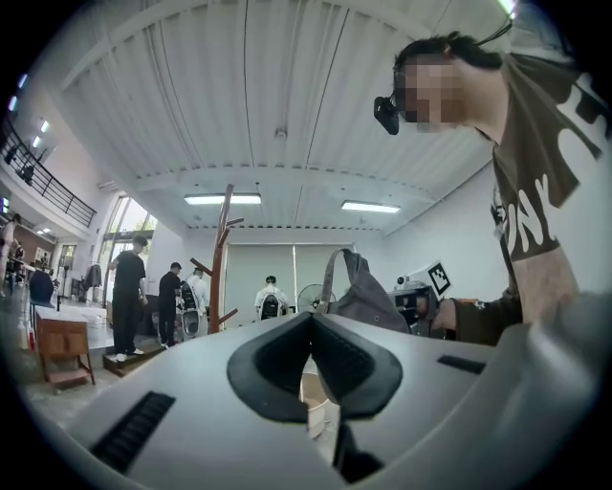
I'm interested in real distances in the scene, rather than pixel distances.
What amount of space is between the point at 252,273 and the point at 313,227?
1945 mm

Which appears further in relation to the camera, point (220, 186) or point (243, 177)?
point (220, 186)

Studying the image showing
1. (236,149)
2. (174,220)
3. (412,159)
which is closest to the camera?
(236,149)

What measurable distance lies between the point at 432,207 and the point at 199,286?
5034mm

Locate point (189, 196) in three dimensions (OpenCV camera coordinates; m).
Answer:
(-1.706, -0.697, 1.698)

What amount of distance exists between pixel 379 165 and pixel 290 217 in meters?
2.089

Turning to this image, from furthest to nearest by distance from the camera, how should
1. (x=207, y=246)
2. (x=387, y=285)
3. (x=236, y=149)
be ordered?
(x=387, y=285), (x=207, y=246), (x=236, y=149)

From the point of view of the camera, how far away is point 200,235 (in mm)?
3285

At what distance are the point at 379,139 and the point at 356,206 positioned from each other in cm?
104.3

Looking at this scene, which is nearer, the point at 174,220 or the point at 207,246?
the point at 174,220

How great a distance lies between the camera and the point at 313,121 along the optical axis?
127.4 cm

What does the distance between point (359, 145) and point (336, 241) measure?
8.686 ft

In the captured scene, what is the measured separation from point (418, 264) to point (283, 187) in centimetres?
346.6

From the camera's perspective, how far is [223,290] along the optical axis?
3.064m

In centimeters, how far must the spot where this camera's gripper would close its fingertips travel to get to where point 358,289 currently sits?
9.3

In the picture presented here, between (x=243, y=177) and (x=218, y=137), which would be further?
(x=243, y=177)

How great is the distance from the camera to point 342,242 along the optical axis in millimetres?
3970

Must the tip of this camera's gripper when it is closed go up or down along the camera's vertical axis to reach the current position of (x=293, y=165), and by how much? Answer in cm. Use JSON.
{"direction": "up", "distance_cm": 116.6}

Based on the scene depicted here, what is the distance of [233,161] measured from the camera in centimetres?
167.5

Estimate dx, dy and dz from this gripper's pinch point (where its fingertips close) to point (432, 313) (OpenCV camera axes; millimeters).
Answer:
(213, 69, 83)

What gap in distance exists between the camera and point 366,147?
1.612 metres

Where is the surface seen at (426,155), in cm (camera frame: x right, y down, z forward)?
(178.0, -133.9, 159.4)

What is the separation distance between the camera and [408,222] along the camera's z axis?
3.348 m

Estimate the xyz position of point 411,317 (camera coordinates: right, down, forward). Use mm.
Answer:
(191, 133, 214)

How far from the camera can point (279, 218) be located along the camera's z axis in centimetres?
323.6

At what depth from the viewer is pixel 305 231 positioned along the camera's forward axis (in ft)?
12.746

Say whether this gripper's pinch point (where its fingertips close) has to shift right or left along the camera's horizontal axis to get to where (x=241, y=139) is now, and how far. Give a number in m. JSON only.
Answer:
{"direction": "left", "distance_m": 0.784}
